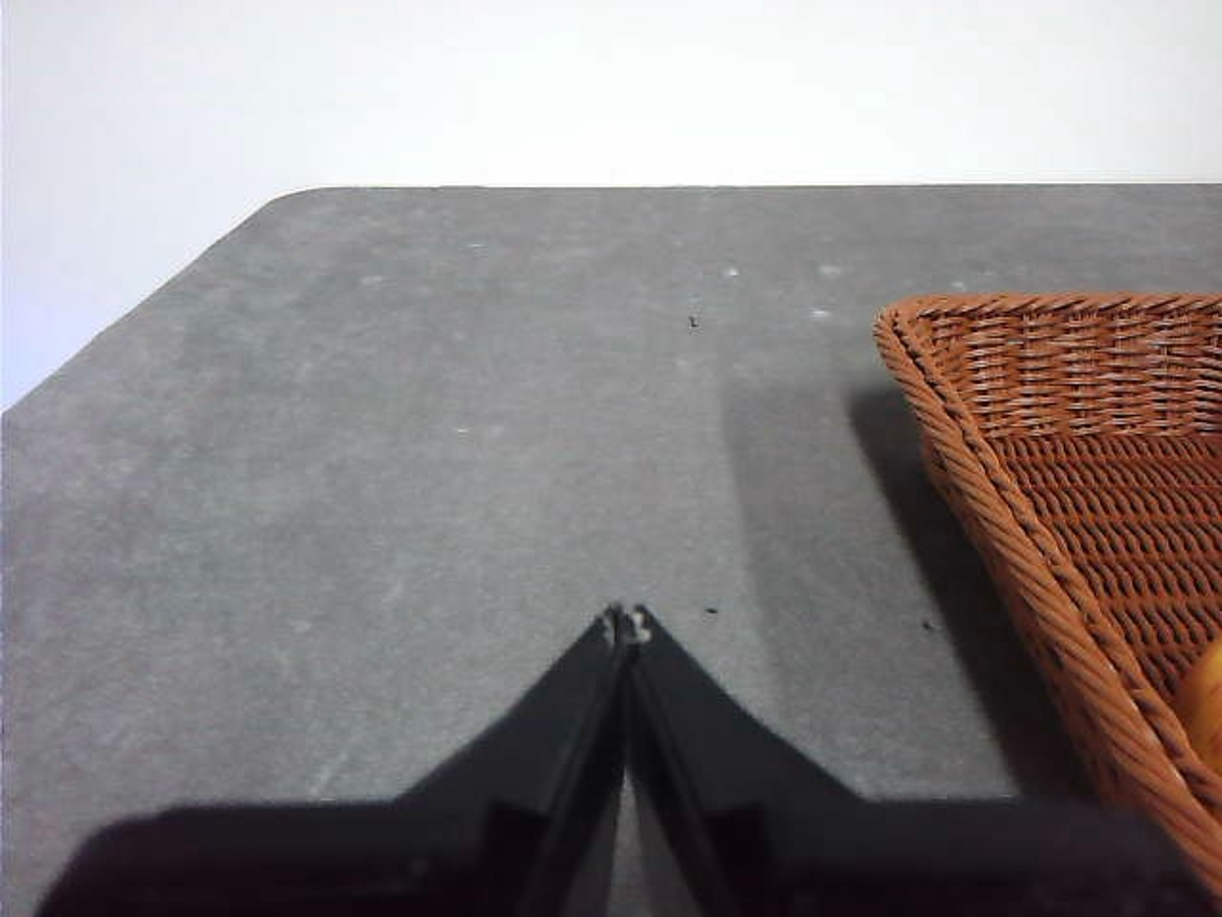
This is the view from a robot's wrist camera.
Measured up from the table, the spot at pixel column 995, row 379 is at 30 millimetres.
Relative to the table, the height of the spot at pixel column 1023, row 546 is 63 millimetres.
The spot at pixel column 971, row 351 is 42 millimetres above the table.
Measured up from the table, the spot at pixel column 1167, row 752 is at 52 millimetres.
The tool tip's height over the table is 114 millimetres.
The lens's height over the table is 209 millimetres.
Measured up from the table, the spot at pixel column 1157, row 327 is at 50 millimetres.
